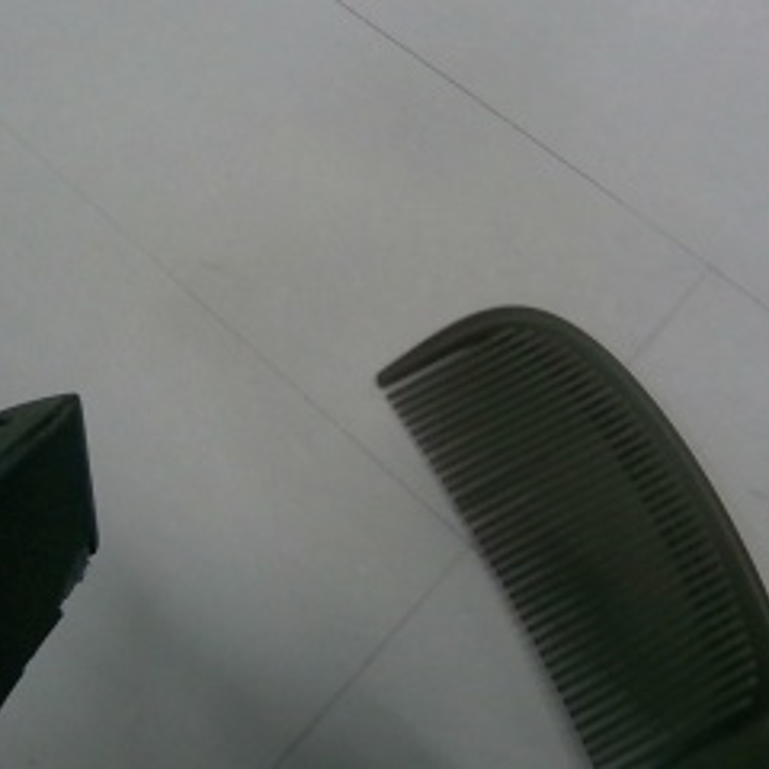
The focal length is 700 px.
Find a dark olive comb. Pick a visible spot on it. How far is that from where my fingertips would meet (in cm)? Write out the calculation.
Where the fingertips would meet: at (422, 424), depth ≈ 11.2 cm
Dark olive comb: at (603, 530), depth ≈ 15.8 cm
Ahead = object depth - fingertip depth = 15.8 - 11.2 = 4.6 cm
Right of the fingertips ≈ 4.5 cm
Down from the fingertips ≈ 2.7 cm
Straight-line distance = √(ahead² + right² + down²) = √(4.6² + 4.5² + 2.7²) = 7.0 cm
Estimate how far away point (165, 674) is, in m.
0.160
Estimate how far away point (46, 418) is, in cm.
8.3
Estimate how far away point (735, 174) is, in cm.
18.1
